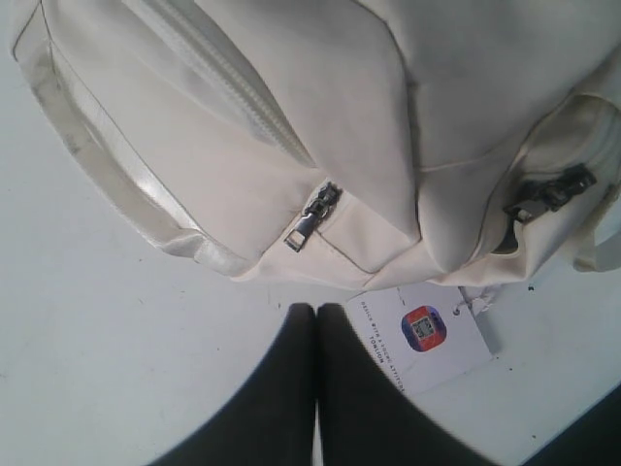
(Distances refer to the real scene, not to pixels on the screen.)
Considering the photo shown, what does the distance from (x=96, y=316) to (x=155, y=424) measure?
0.242 feet

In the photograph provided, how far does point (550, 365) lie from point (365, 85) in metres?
0.243

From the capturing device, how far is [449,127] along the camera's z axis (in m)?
0.135

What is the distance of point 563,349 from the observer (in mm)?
292

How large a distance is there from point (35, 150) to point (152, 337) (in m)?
0.146

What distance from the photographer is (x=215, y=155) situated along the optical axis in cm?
24.5

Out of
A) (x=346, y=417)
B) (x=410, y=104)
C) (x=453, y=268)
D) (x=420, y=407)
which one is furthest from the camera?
(x=420, y=407)

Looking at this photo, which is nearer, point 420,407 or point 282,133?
point 282,133

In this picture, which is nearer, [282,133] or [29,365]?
[282,133]

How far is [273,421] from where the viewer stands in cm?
6.9

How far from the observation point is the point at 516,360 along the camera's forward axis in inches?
11.45

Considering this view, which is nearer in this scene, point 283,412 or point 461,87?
point 283,412

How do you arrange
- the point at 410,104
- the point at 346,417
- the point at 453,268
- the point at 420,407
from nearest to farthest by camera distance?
1. the point at 346,417
2. the point at 410,104
3. the point at 453,268
4. the point at 420,407

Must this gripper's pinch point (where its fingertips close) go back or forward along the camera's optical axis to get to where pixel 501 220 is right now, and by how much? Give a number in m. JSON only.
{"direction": "forward", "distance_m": 0.054}

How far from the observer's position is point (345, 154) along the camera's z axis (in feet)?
0.465

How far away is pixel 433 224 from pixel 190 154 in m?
0.144

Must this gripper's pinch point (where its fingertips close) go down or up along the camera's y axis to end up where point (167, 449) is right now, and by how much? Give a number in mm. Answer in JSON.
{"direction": "down", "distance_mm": 106}

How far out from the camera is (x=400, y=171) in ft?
0.458

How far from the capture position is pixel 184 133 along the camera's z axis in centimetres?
25.0

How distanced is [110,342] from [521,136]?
0.848 feet

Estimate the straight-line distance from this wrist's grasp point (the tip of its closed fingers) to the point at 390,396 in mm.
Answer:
44

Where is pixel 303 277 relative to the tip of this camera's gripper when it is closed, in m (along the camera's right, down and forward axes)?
(-0.005, 0.004, 0.140)

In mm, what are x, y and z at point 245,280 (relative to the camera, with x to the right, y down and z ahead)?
(-38, 41, 284)

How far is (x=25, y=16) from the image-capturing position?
0.946 feet

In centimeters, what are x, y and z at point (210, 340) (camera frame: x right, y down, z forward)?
(-6.1, 7.9, 29.4)

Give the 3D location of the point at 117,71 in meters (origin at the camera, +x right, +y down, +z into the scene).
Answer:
(-0.103, -0.076, 0.260)
